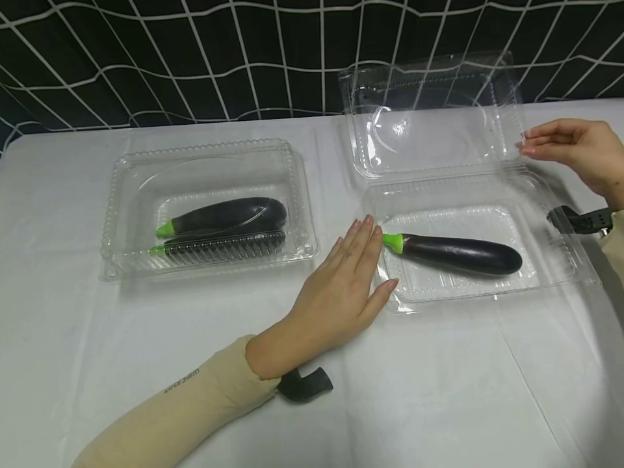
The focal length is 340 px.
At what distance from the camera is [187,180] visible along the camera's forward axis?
0.472 meters

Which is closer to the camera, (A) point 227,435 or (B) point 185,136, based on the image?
(A) point 227,435

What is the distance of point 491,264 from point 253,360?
0.290 meters

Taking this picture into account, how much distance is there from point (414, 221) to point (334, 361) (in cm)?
22.0

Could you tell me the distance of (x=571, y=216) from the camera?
370 millimetres

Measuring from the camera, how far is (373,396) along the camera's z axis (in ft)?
1.154

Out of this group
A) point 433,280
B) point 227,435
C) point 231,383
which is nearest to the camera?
point 231,383

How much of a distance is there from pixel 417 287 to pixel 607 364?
21.9cm

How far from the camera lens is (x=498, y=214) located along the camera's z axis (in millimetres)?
442

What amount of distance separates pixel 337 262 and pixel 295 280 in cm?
8.8

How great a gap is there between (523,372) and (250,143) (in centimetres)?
41.3

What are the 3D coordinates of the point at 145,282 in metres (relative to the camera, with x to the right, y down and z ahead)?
(-0.201, 0.066, 0.418)

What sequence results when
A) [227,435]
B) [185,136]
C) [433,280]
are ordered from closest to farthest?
[227,435], [433,280], [185,136]

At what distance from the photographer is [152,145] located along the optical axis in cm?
51.7

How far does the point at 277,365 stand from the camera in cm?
30.5

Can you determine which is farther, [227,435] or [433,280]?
[433,280]

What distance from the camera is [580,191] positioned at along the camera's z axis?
454 mm

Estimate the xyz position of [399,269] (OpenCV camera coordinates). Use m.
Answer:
(0.108, 0.048, 0.413)

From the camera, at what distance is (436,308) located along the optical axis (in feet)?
1.277

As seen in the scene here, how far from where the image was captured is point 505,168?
0.475 meters

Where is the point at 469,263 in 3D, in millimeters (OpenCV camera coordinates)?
(187, 39, 394)

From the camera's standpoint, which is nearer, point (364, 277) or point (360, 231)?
point (364, 277)

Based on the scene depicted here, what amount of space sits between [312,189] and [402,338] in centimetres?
24.7
